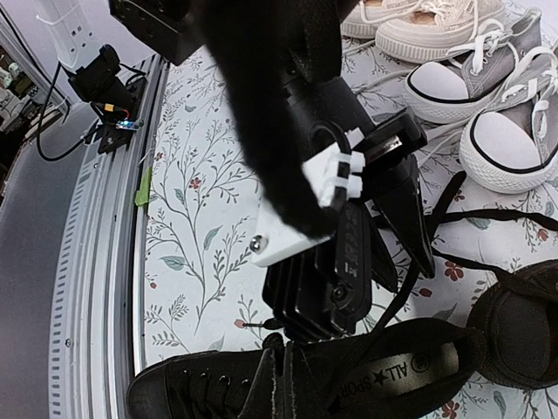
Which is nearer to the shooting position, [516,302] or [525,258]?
[516,302]

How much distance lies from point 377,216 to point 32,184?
670mm

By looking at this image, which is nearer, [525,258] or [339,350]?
[339,350]

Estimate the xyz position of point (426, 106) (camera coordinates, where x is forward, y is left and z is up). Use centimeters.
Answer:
(24.7, -13.8, 9.6)

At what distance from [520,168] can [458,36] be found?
0.690 feet

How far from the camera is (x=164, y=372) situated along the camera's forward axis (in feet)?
0.59

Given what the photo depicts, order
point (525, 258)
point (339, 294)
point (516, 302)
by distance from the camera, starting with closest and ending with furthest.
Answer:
point (339, 294) < point (516, 302) < point (525, 258)

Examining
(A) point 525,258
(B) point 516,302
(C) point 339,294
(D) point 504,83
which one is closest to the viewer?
(C) point 339,294

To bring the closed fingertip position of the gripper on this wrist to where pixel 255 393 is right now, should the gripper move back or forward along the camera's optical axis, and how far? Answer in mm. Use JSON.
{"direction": "back", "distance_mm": 28}

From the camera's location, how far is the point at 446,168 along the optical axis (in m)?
0.24

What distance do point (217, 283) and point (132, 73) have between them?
56.6 centimetres

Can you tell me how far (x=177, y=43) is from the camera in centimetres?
14.8

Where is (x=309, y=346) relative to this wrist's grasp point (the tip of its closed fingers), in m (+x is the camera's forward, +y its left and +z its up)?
(0.072, -0.016, -0.031)

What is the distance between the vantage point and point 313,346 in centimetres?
16.4

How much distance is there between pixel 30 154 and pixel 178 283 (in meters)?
0.69

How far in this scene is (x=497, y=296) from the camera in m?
0.14

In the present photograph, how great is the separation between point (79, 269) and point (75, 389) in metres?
0.15

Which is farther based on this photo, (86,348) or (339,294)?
(86,348)

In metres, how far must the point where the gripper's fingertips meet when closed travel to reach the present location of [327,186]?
0.06

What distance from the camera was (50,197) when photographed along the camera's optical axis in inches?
16.77

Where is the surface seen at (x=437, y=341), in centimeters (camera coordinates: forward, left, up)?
(12.4, -7.9, -6.7)

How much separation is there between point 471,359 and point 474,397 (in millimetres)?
82

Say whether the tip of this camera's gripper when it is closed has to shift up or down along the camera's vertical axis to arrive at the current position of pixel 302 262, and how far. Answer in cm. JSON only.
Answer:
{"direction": "up", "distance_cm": 3.5}

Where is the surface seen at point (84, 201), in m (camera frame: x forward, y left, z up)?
(0.379, 0.294, 0.010)

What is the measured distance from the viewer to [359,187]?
10.2cm

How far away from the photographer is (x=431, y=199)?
0.23 metres

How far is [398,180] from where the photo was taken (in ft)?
0.45
